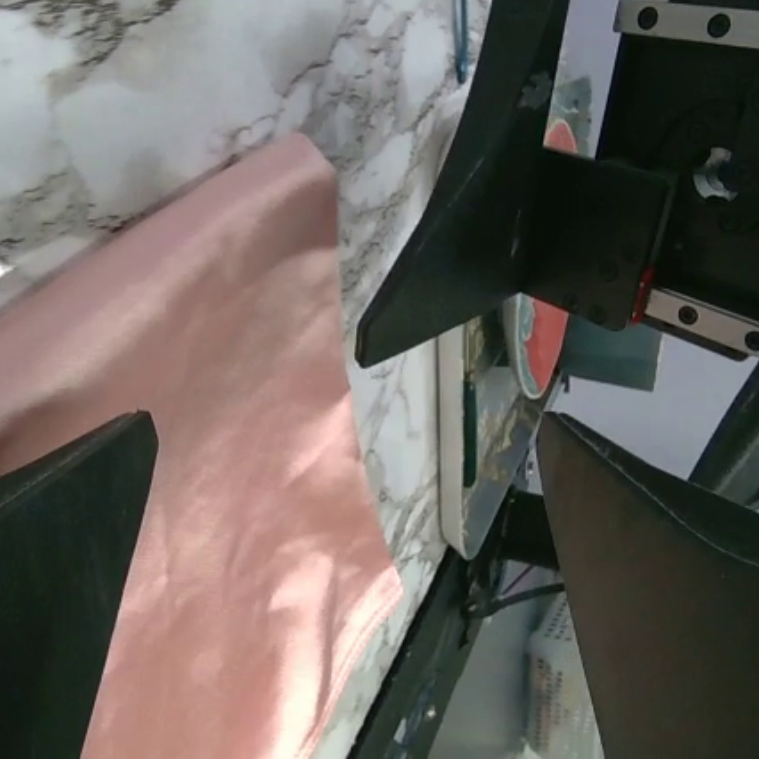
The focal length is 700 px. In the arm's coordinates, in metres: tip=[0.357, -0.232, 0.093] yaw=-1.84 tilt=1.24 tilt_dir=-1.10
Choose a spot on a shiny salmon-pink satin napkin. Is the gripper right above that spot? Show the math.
Shiny salmon-pink satin napkin: pixel (200, 321)
Going straight down, the gripper lands at: (96, 393)
Gap right in the picture ≈ 0.041 m
Gap up in the picture ≈ 0.013 m
Picture right, in the arm's axes = (cos(yaw), sin(yaw)) = (cos(-1.84), sin(-1.84)) = (-0.266, -0.964)
Picture up, in the arm's axes = (-sin(yaw), cos(yaw)) = (0.964, -0.266)
Move = gap right × picture right + gap up × picture up = 0.041 × (-0.266, -0.964) + 0.013 × (0.964, -0.266) = (0.002, -0.043) m
New position = tip + move = (0.357, -0.232) + (0.002, -0.043) = (0.359, -0.275) m
Distance to move = √(0.002² + (-0.043)²) = 0.043 m
Lined up (within 0.02 m)? 0.043 ≥ 0.02, so no
